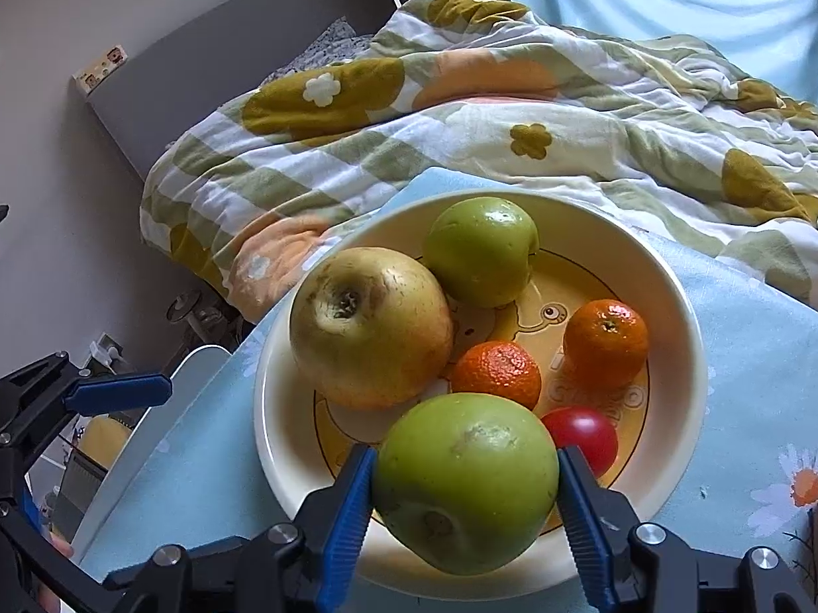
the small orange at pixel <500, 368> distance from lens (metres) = 0.156
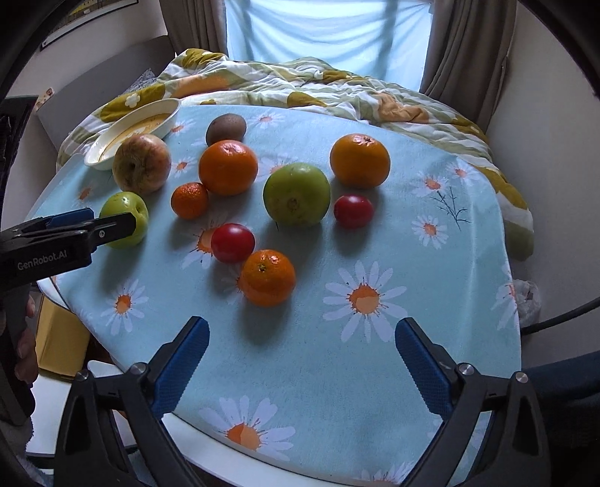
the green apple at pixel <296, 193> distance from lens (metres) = 0.160
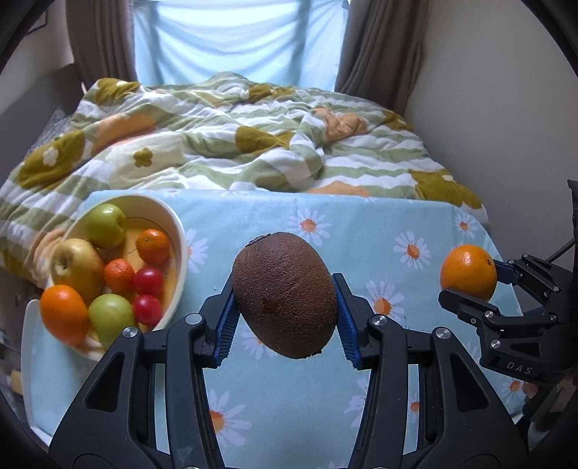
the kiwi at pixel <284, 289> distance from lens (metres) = 0.091
